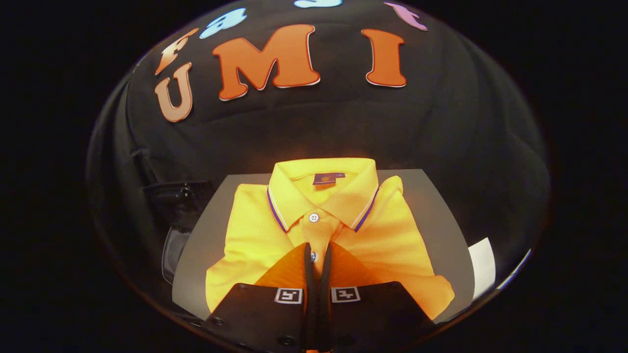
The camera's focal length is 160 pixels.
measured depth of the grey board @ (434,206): 20.0cm
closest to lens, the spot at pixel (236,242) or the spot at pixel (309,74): The spot at pixel (236,242)
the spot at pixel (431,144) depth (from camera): 59.1cm
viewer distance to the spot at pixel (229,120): 52.9cm
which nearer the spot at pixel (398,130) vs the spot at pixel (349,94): The spot at pixel (349,94)
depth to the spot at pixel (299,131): 58.4cm
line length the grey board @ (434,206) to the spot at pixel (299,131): 53.3cm
